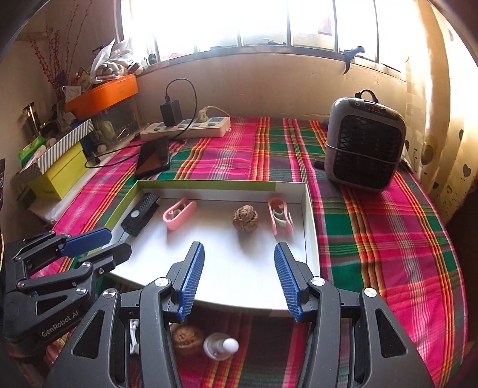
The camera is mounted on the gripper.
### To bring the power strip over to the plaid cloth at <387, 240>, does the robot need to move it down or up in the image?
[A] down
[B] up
A

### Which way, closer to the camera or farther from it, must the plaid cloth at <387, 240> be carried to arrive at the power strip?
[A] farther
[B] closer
A

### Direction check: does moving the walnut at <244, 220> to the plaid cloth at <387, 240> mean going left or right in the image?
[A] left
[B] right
B

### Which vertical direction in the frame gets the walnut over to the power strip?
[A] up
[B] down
A

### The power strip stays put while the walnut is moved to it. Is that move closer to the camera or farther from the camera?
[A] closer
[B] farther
B

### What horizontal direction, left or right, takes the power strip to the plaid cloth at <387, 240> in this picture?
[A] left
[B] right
B

